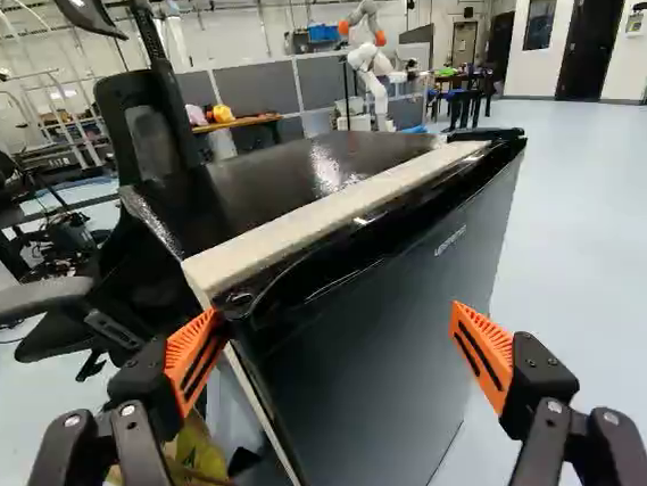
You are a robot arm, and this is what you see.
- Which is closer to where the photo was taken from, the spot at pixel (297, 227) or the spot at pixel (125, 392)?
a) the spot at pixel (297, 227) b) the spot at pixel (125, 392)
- b
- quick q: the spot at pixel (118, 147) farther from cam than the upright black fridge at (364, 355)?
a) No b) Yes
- b
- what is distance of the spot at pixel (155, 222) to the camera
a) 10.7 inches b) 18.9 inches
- a
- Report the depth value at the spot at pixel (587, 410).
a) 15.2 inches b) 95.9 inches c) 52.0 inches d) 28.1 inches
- d
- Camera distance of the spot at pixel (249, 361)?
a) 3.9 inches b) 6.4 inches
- b
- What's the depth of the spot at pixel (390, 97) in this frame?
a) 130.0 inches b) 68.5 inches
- a
